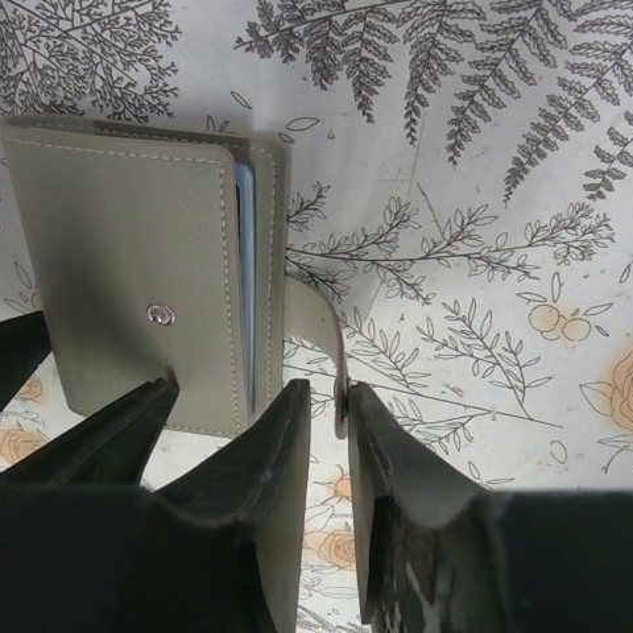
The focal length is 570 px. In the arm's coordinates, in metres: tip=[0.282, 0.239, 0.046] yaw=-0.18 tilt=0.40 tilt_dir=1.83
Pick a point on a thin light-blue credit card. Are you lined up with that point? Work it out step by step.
Thin light-blue credit card: at (245, 252)
Going straight down, the gripper lands at: (352, 318)
Error right in the image ≈ -0.027 m
Error up in the image ≈ 0.028 m
Image right, in the arm's axes = (cos(yaw), sin(yaw)) = (cos(-0.18), sin(-0.18)) = (0.984, -0.179)
Image up, in the arm's axes = (-sin(yaw), cos(yaw)) = (0.179, 0.984)
Move = error right * image right + error up * image up = -0.027 * (0.984, -0.179) + 0.028 * (0.179, 0.984) = (-0.022, 0.032) m
Target = tip + move = (0.282, 0.239) + (-0.022, 0.032) = (0.260, 0.271) m
Distance to move = sqrt((-0.022)^2 + 0.032^2) = 0.039 m
Lined up (within 0.02 m)? 0.039 >= 0.02, so no
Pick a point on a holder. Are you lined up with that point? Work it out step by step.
Holder: at (141, 252)
Going straight down, the gripper lands at: (352, 318)
Error right in the image ≈ -0.058 m
Error up in the image ≈ 0.027 m
Image right, in the arm's axes = (cos(yaw), sin(yaw)) = (cos(-0.18), sin(-0.18)) = (0.984, -0.179)
Image up, in the arm's axes = (-sin(yaw), cos(yaw)) = (0.179, 0.984)
Move = error right * image right + error up * image up = -0.058 * (0.984, -0.179) + 0.027 * (0.179, 0.984) = (-0.052, 0.037) m
Target = tip + move = (0.282, 0.239) + (-0.052, 0.037) = (0.230, 0.276) m
Distance to move = sqrt((-0.052)^2 + 0.037^2) = 0.064 m
Lined up (within 0.02 m)? 0.064 >= 0.02, so no
